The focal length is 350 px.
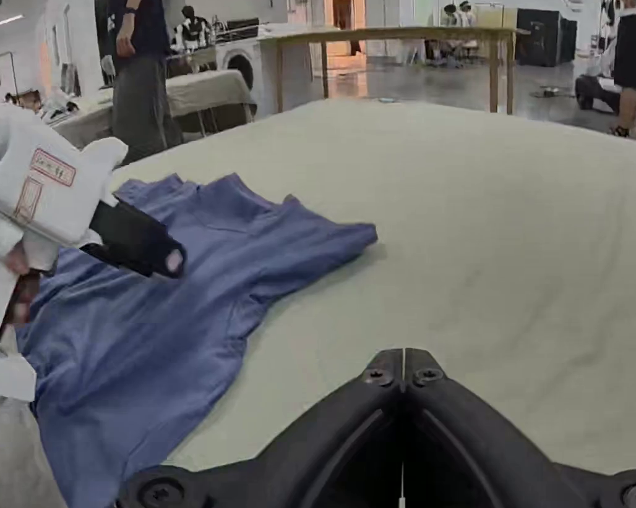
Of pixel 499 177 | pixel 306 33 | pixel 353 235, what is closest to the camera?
pixel 353 235

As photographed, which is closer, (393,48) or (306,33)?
(306,33)

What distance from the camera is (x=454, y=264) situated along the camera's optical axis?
34.9cm

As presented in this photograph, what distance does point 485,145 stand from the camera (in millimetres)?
656

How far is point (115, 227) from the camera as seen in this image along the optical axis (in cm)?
29.5

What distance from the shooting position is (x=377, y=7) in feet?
19.048

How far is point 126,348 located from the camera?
30.7 cm

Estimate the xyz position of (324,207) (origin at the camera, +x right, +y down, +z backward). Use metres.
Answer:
(0.009, -0.065, -0.500)

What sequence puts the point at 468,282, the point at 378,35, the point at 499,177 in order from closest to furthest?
the point at 468,282
the point at 499,177
the point at 378,35

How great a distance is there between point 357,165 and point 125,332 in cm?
47.5

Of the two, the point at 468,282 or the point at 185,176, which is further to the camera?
the point at 185,176

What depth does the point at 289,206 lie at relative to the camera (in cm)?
47.4

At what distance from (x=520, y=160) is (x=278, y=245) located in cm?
49.0

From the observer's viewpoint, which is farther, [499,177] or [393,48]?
[393,48]

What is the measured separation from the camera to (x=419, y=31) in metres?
1.537

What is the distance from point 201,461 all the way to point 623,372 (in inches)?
12.41

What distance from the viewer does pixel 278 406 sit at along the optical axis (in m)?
0.246

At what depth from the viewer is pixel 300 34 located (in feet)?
6.585

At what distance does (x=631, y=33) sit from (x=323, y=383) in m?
2.629

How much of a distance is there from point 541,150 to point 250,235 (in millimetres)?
602

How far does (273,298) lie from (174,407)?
14.0 cm

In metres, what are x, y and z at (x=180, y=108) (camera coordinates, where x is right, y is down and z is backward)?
(-0.736, -0.704, -1.642)

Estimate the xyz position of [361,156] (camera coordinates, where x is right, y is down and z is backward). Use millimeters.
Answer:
(84, -195, -679)
